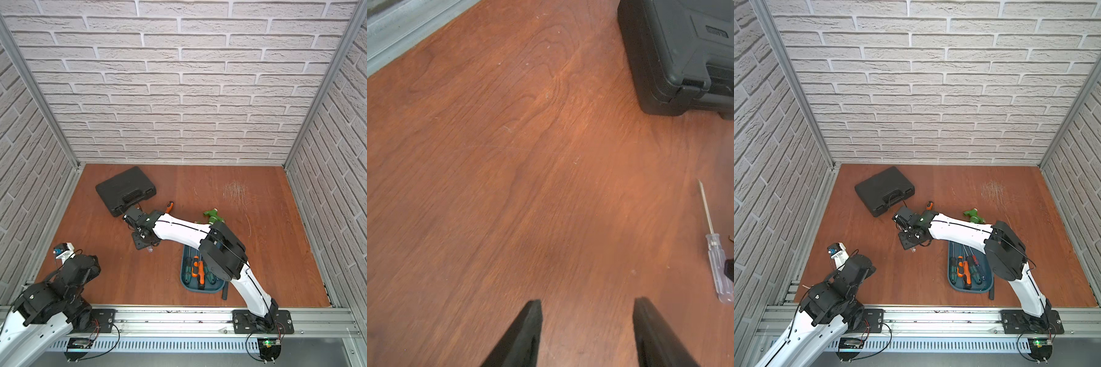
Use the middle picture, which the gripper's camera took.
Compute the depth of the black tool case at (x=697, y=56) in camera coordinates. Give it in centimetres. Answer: 23.4
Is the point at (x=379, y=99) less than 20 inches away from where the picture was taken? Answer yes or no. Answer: yes
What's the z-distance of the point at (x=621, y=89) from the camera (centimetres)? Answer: 28.0
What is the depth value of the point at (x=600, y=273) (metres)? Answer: 0.205
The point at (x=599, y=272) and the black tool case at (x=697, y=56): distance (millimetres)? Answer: 275
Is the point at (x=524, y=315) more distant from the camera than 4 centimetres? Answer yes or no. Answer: yes
